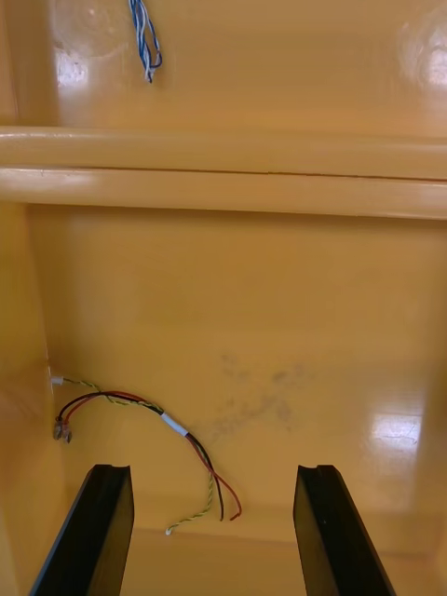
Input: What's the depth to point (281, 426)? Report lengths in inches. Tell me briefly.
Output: Estimated at 10.3 inches.
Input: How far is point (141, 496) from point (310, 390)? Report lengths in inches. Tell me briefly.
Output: 6.4 inches
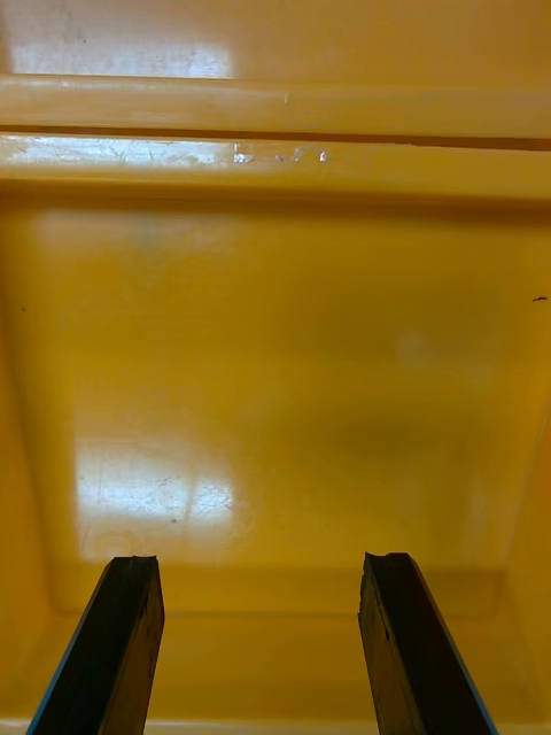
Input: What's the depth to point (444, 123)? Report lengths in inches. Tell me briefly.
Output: Estimated at 5.8 inches.
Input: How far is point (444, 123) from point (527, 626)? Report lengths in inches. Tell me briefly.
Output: 11.6 inches
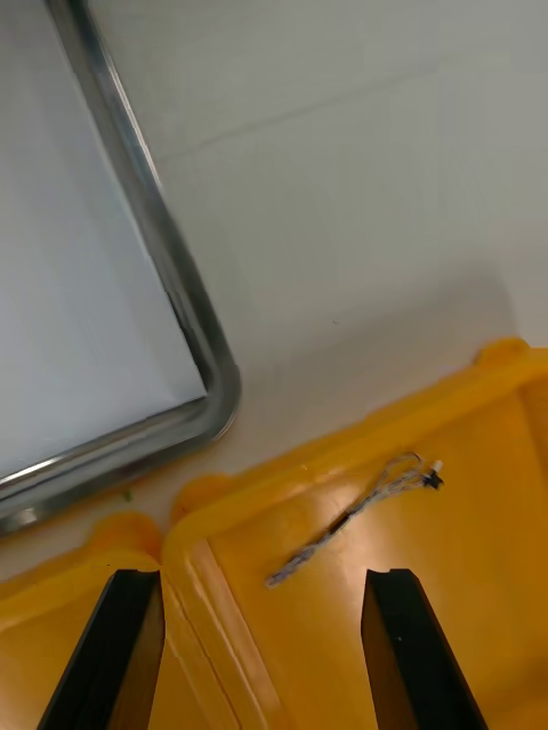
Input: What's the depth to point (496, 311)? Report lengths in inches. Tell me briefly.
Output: Estimated at 13.5 inches.
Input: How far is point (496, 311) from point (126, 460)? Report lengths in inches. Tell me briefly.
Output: 11.4 inches
